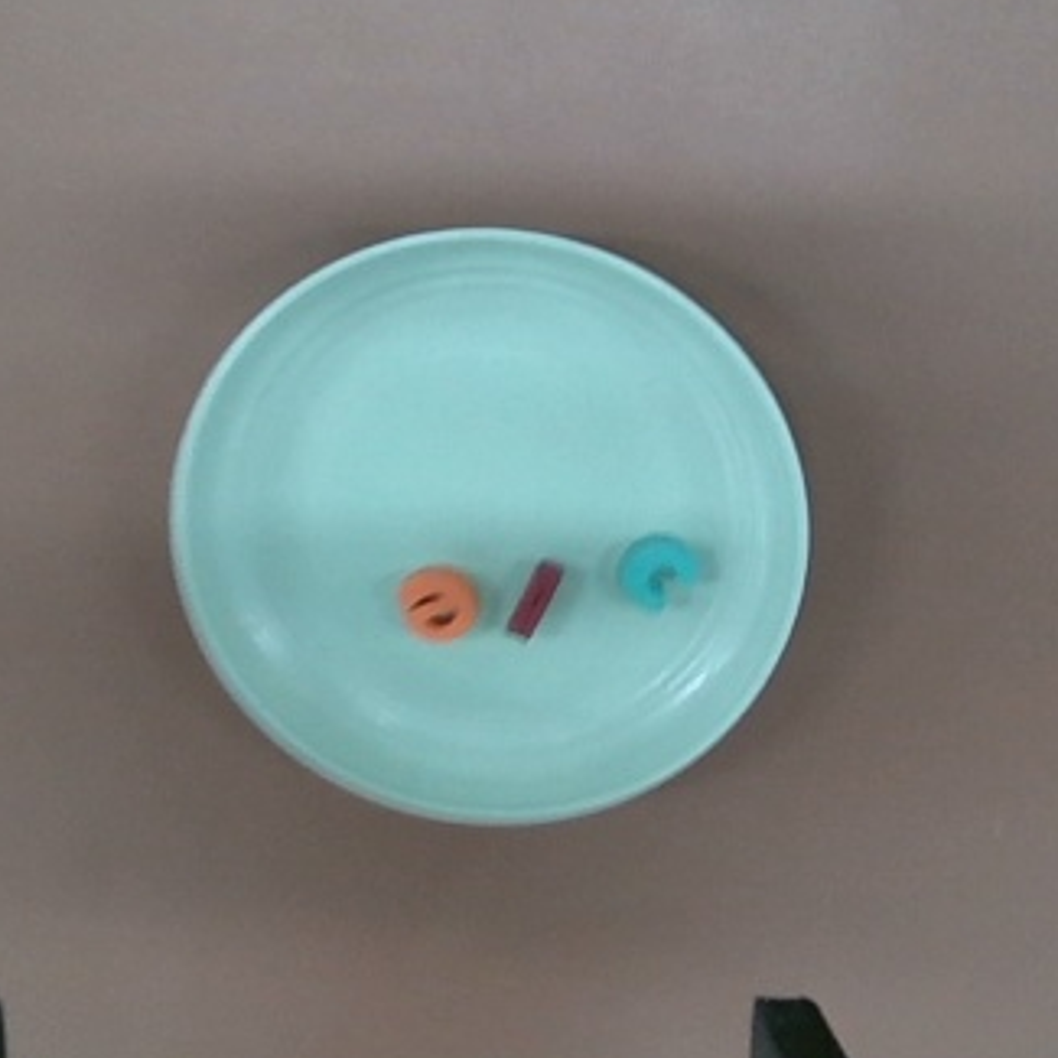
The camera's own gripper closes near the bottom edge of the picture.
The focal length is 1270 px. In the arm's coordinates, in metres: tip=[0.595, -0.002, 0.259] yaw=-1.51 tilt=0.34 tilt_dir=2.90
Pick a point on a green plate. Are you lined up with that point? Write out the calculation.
Green plate: at (476, 402)
Where the gripper would land: (512, 416)
Gap right in the picture ≈ -0.011 m
Gap up in the picture ≈ 0.005 m
Picture right, in the arm's axes = (cos(yaw), sin(yaw)) = (cos(-1.51), sin(-1.51)) = (0.061, -0.998)
Picture up, in the arm's axes = (-sin(yaw), cos(yaw)) = (0.998, 0.061)
Move = gap right × picture right + gap up × picture up = -0.011 × (0.061, -0.998) + 0.005 × (0.998, 0.061) = (0.004, 0.011) m
New position = tip + move = (0.595, -0.002) + (0.004, 0.011) = (0.599, 0.009) m
Length of the move = √(0.004² + 0.011²) = 0.012 m
Lined up (within 0.02 m)? 0.012 < 0.02, so yes
